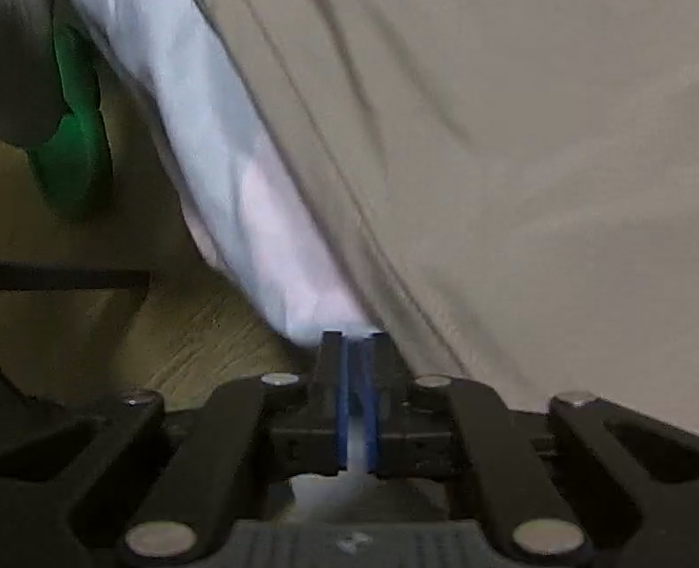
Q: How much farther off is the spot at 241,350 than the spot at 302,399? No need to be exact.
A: 68 cm
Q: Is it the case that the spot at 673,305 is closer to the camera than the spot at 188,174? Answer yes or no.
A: yes
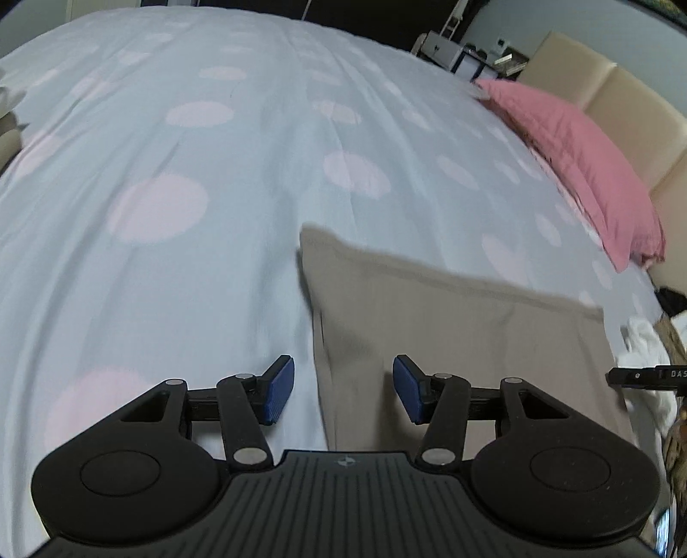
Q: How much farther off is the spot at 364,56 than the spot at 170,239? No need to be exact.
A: 53 cm
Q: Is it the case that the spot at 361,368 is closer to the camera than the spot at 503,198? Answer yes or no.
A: yes
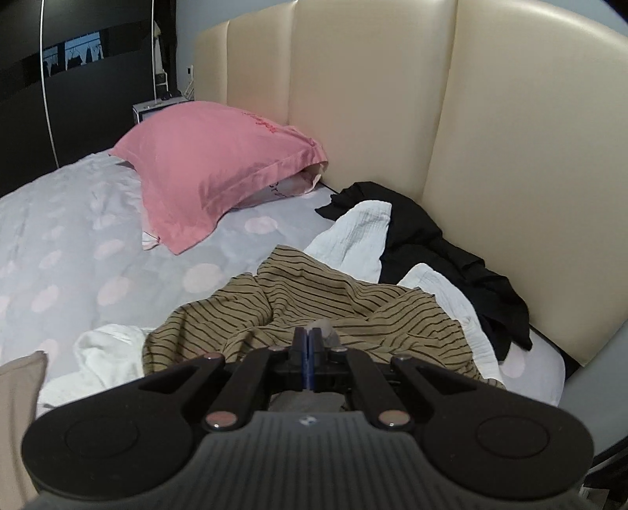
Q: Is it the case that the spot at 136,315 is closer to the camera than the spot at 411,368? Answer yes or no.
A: no
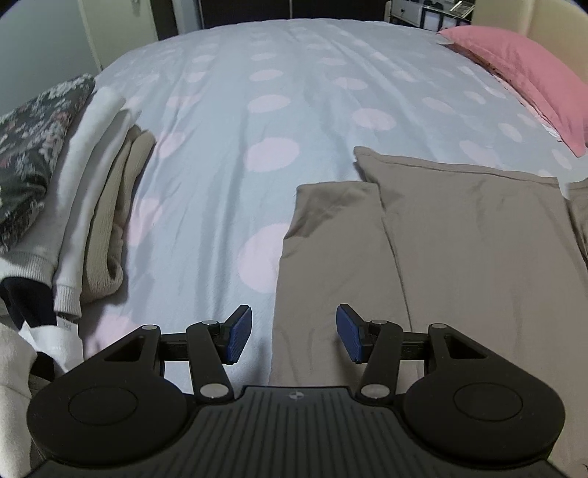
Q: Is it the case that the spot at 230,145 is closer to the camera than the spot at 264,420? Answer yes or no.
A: no
